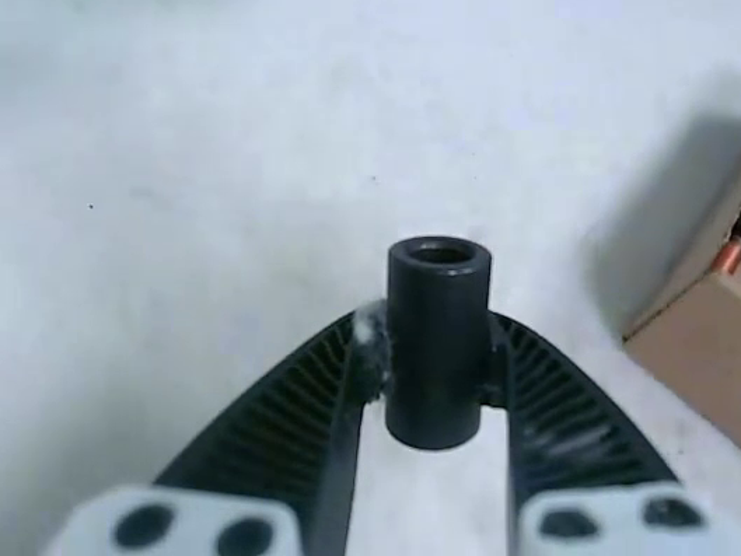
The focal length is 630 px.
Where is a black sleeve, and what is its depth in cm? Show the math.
Pixel: (439, 332)
Endpoints: (439, 237), (439, 450)
Apparent size = 450 - 237 = 213 px
Actual size ≈ 4.1 cm
Depth = focal length * actual size / apparent size = 630 * 4.1 / 213 = 12.1 cm
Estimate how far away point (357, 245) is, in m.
0.203
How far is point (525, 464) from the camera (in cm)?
8.8
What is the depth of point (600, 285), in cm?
21.3
